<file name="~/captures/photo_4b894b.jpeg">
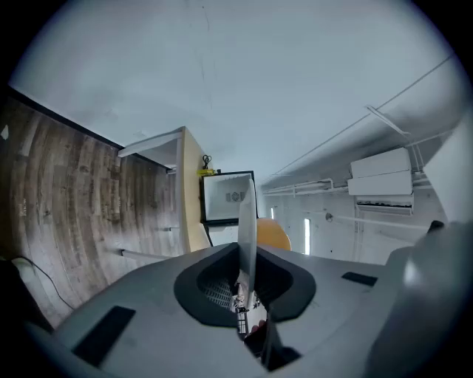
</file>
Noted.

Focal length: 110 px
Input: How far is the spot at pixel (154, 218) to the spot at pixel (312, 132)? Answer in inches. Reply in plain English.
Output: Best guess: 75.8 in.
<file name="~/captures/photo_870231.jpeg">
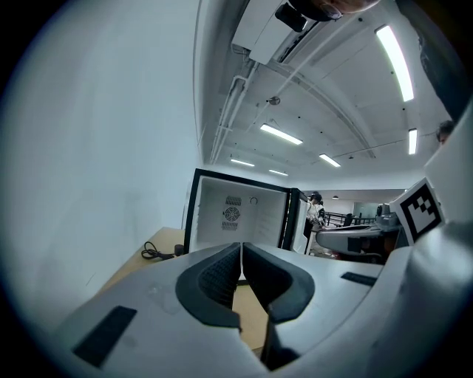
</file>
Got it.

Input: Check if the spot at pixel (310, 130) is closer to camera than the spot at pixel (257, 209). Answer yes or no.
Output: No
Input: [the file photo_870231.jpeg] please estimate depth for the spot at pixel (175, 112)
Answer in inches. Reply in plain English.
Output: 26.0 in or so.
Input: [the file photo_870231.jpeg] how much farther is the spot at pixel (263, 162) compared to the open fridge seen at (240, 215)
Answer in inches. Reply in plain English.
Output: That's about 181.8 in.
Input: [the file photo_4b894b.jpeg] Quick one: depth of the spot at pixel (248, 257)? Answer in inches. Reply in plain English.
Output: Maybe 3.4 in.
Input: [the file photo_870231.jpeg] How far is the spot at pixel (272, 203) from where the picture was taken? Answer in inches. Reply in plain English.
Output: It's about 21.5 in away.
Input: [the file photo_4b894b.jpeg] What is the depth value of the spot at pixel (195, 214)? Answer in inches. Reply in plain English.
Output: It's roughly 29.9 in from the lens.
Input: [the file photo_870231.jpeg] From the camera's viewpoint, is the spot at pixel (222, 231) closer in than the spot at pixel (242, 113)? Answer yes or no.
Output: Yes
